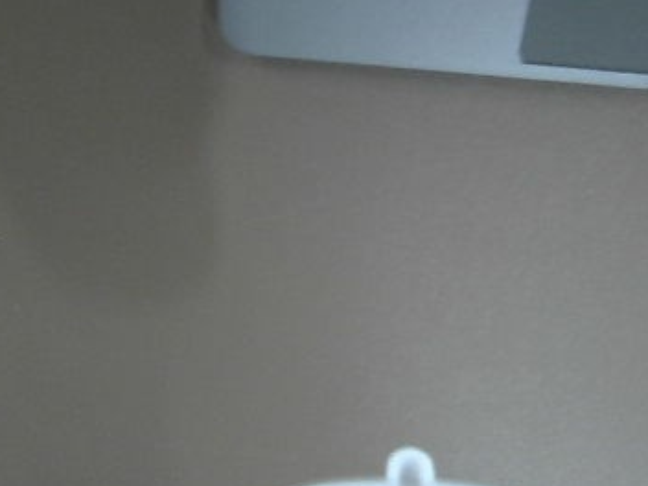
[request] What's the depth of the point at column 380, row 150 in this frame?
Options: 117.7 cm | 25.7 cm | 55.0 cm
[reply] 25.7 cm
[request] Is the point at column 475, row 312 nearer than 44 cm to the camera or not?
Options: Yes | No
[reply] Yes
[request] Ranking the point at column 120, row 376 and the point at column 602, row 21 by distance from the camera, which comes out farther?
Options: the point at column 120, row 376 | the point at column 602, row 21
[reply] the point at column 120, row 376
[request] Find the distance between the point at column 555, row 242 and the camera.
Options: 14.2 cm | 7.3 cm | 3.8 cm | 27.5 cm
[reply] 27.5 cm
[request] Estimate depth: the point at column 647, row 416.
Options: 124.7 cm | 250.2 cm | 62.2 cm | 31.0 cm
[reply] 31.0 cm
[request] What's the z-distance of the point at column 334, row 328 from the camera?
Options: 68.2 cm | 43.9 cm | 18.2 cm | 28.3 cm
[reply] 28.3 cm
